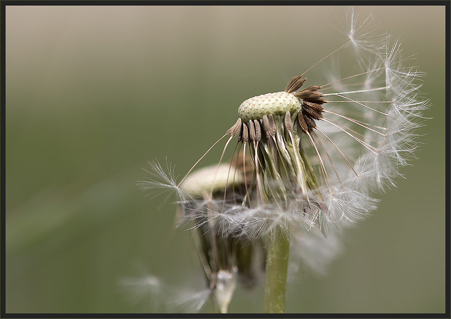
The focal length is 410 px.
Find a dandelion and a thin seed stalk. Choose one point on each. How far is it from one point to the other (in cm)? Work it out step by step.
Dandelion: pixel (307, 156), depth ~ 8.0 cm
Thin seed stalk: pixel (276, 273), depth ~ 7.2 cm
Difference in the image plane ~ 2.2 cm
Depth difference = 8.0 - 7.2 = 0.8 cm
Straight-line distance = sqrt(difference in the image plane**2 + depth difference**2) = sqrt(2.2**2 + 0.8**2) = 2.3 cm
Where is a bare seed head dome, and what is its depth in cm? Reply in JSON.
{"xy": [268, 105], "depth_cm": 7.0}
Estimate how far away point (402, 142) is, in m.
0.079
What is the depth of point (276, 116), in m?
0.071
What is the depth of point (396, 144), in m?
0.079
